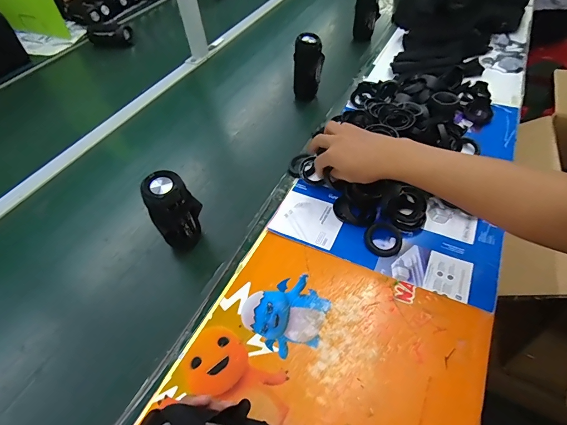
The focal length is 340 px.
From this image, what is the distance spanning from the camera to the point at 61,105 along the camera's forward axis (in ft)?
4.222

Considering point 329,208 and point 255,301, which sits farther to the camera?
point 329,208

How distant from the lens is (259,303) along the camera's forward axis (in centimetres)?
52.0

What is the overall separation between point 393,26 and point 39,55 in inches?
49.84

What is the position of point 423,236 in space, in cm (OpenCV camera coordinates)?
(23.9, 4.1, 58.0)

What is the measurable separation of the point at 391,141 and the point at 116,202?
639 millimetres

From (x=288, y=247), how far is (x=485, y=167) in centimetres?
31.3

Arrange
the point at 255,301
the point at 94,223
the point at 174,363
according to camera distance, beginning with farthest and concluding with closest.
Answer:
the point at 94,223
the point at 255,301
the point at 174,363

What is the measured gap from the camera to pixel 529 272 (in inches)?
23.97

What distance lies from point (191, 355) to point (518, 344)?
27.49 inches

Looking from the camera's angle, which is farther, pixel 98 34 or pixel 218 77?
pixel 98 34

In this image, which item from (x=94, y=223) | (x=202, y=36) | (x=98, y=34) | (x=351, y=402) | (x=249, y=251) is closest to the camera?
(x=351, y=402)

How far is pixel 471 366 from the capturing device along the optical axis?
17.35 inches

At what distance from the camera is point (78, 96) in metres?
1.316

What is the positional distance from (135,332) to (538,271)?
71.3 cm

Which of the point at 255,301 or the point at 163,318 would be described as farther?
the point at 163,318

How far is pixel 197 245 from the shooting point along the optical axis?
647 millimetres

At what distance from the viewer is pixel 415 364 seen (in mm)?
450

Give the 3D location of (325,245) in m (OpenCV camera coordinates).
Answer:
(0.072, 0.056, 0.581)

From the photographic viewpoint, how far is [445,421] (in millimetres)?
403

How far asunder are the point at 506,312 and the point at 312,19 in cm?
128.3

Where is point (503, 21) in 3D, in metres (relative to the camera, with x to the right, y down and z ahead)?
(0.667, -0.580, 1.030)

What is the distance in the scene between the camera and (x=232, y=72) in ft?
3.747
